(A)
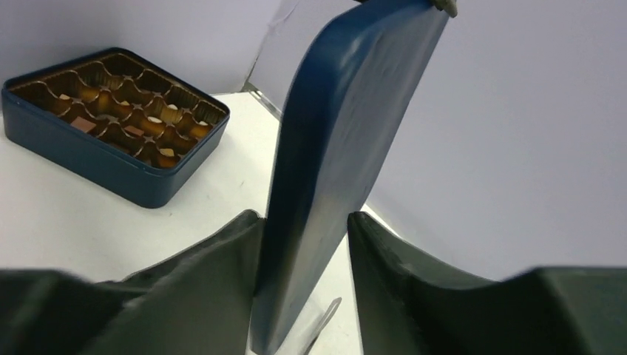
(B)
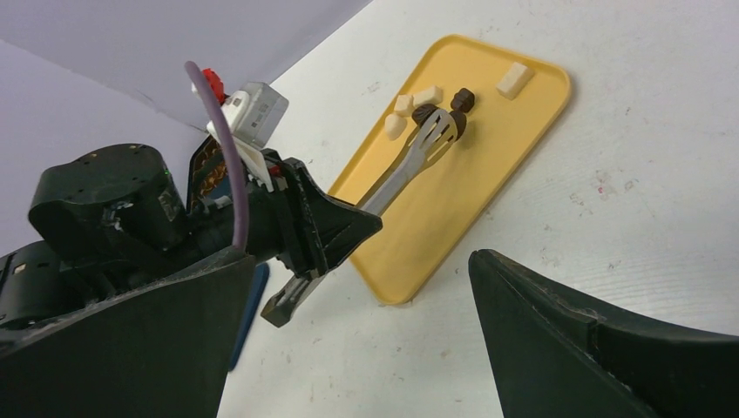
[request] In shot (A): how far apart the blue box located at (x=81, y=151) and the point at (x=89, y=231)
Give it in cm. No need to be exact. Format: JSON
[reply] {"result_cm": 8}
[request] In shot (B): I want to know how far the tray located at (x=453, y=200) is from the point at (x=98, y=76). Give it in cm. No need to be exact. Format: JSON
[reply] {"result_cm": 91}
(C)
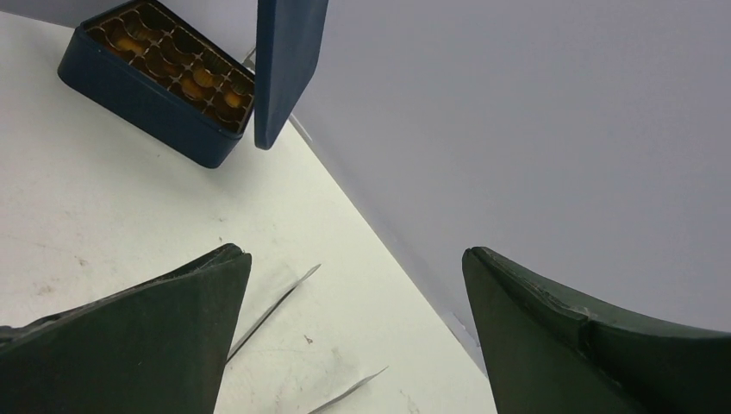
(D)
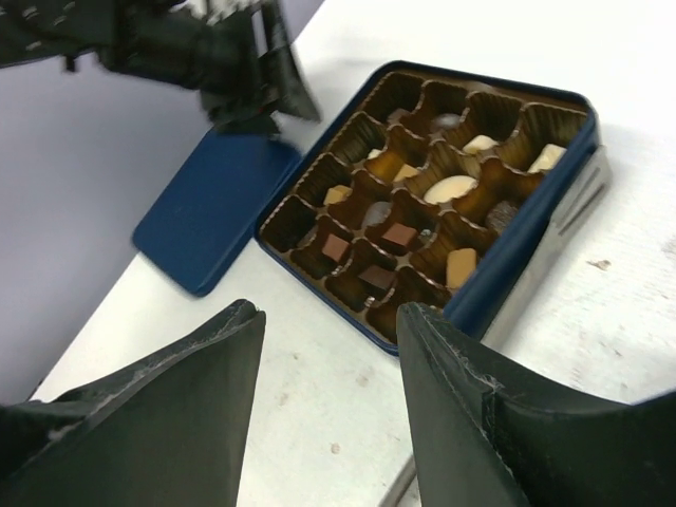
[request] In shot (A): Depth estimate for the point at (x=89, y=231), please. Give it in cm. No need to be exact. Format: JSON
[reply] {"result_cm": 31}
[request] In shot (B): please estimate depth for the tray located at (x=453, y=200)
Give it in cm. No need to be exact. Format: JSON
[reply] {"result_cm": 41}
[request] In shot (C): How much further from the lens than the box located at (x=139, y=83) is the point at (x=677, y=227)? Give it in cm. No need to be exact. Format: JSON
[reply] {"result_cm": 12}
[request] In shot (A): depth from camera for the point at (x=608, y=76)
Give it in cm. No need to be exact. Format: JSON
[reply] {"result_cm": 38}
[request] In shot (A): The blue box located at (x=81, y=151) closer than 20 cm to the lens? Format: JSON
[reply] {"result": false}
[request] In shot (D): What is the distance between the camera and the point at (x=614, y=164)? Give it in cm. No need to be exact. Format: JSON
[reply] {"result_cm": 29}
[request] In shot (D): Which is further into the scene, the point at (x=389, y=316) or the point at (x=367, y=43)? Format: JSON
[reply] {"result": "point at (x=367, y=43)"}
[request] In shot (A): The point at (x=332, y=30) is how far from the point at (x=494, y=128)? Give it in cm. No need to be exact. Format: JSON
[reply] {"result_cm": 47}
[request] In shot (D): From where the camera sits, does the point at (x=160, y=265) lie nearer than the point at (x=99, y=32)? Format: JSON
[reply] {"result": false}
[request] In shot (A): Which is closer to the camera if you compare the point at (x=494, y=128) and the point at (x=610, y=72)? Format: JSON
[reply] {"result": "point at (x=610, y=72)"}
